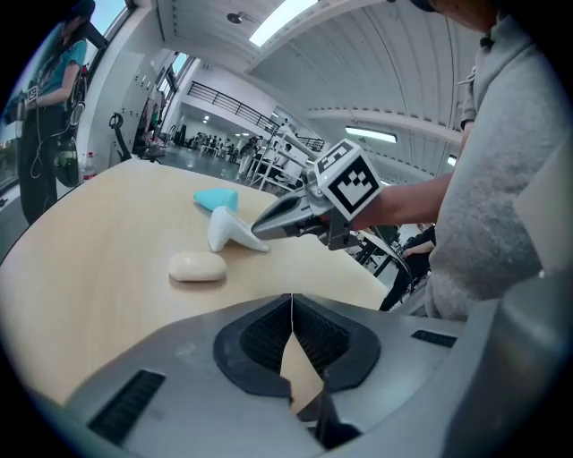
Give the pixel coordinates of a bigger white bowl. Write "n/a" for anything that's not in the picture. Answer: n/a
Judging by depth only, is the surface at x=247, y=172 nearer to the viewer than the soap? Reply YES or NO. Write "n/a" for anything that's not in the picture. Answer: NO.
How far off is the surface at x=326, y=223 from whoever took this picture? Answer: 8 in.
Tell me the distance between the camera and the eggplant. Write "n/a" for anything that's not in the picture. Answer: n/a
